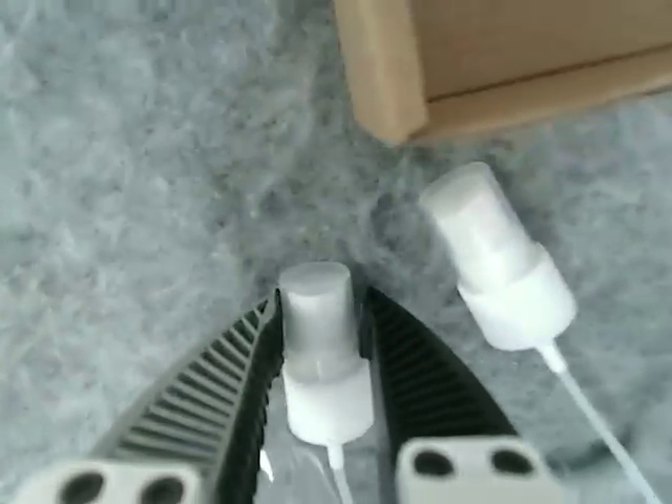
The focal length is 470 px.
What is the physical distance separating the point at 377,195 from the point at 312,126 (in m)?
0.023

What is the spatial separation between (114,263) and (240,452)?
0.066m

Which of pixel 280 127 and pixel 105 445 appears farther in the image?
pixel 280 127

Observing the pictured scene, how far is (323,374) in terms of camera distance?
0.119 m

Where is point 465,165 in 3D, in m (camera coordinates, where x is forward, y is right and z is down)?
(0.115, 0.032, -0.022)

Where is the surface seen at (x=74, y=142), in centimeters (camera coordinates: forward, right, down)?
(11.5, -6.3, -2.7)

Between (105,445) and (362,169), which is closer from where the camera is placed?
(105,445)

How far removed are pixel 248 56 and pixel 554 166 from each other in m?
0.077

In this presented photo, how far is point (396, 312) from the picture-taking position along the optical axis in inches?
4.58

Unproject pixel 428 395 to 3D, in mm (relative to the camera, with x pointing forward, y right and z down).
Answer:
(92, 18, 27)

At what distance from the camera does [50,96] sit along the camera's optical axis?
0.111 metres

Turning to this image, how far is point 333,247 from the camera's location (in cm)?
12.2

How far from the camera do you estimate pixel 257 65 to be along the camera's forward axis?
0.108 metres

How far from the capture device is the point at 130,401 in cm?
14.0

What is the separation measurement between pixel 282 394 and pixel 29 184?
8.4 centimetres

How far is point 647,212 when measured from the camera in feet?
0.382

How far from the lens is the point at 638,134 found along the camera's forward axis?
111mm

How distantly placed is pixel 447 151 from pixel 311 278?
45mm

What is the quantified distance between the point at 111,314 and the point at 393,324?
77 mm

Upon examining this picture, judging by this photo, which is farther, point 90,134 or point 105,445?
point 90,134

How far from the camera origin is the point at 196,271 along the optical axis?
4.94 inches
